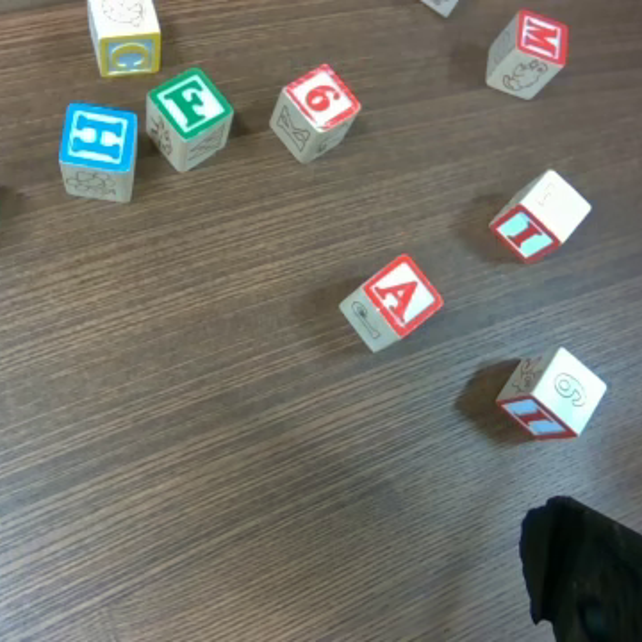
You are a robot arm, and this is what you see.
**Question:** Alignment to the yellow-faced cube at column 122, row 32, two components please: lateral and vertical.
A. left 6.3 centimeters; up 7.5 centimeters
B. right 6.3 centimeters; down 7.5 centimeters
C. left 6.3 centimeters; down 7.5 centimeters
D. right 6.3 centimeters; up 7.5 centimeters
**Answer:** A.

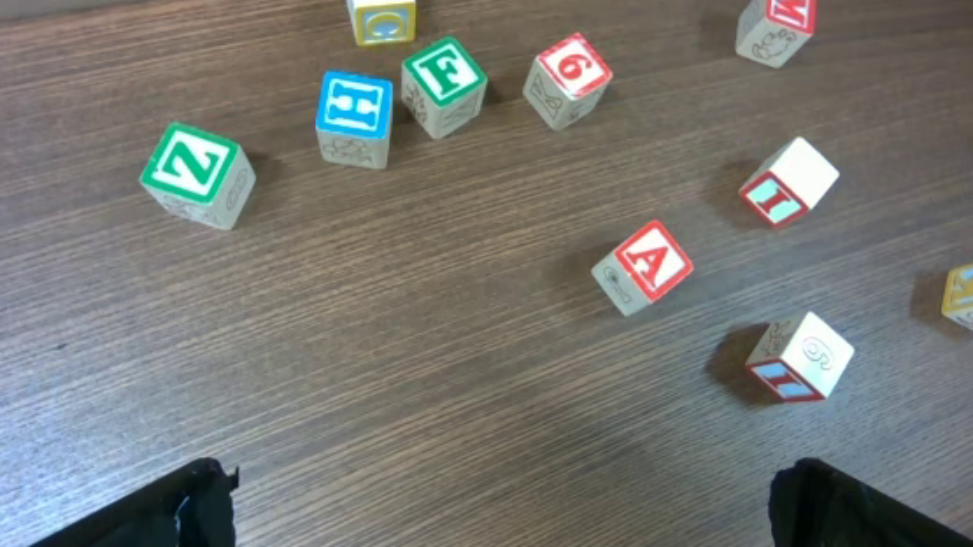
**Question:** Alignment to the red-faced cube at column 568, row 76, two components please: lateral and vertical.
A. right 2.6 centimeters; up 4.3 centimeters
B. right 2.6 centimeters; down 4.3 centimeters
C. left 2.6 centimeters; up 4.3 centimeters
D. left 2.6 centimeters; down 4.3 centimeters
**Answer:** A.

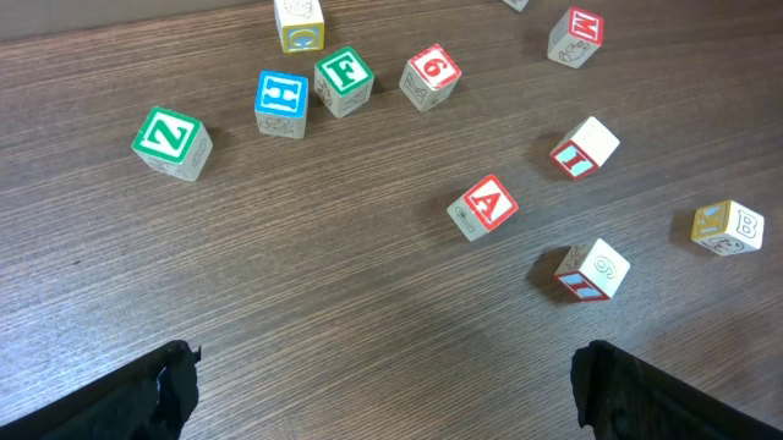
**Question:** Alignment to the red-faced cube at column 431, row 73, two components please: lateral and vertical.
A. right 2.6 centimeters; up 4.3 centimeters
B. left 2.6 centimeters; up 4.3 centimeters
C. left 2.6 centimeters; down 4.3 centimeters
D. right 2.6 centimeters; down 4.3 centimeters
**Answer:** A.

